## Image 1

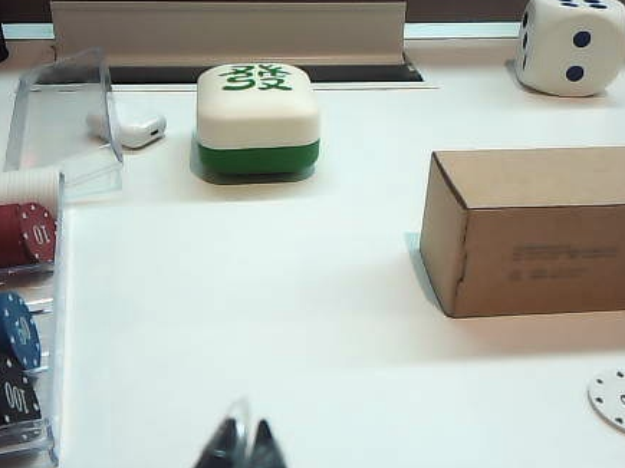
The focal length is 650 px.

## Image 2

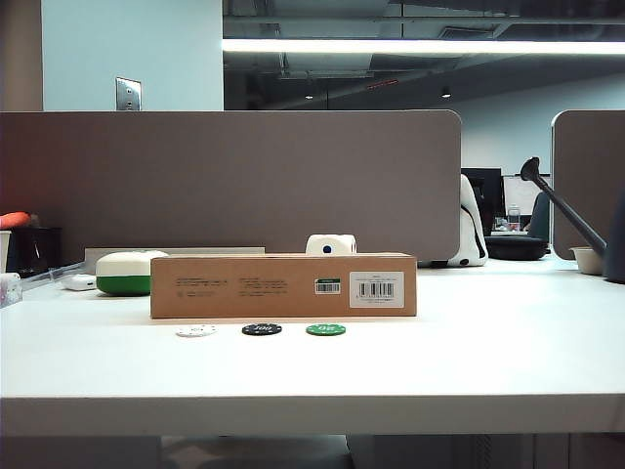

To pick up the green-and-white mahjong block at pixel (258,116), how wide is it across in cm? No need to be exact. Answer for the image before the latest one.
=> 8 centimeters.
